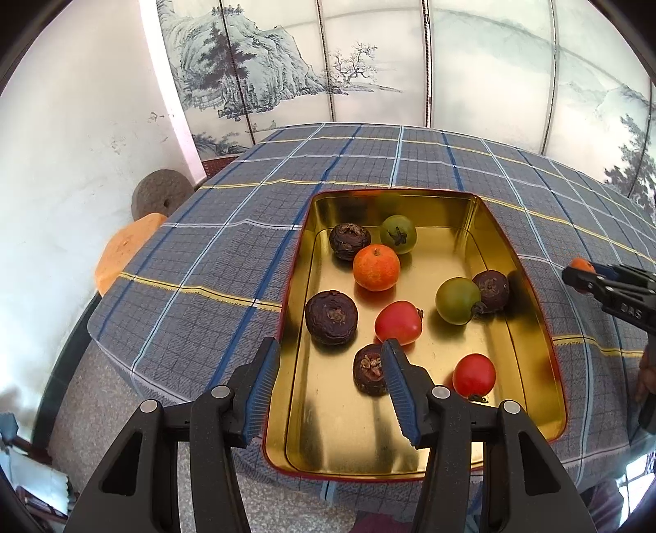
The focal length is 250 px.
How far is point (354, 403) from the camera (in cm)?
15.6
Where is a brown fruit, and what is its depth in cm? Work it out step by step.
Position in the image: (331, 313)
Edges: (331, 290), (331, 345)
Span in pixels = 345 - 290 = 55 px
Physical span: about 3.9 cm
Distance from the camera = focal length * physical span / span in pixels = 250 * 3.9 / 55 = 17.7 cm
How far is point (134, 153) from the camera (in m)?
1.020
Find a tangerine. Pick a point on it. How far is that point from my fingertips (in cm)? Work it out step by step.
Where the fingertips would meet: pixel (328, 343), depth: about 13.1 cm
Tangerine: pixel (376, 265), depth: about 19.6 cm
Ahead = object depth - fingertip depth = 19.6 - 13.1 = 6.5 cm
Right of the fingertips: about 3.8 cm
Down from the fingertips: about -4.4 cm
Straight-line distance = sqrt(ahead^2 + right^2 + down^2) = sqrt(6.5^2 + 3.8^2 + (-4.4)^2) = 8.7 cm
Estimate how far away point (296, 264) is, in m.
0.184
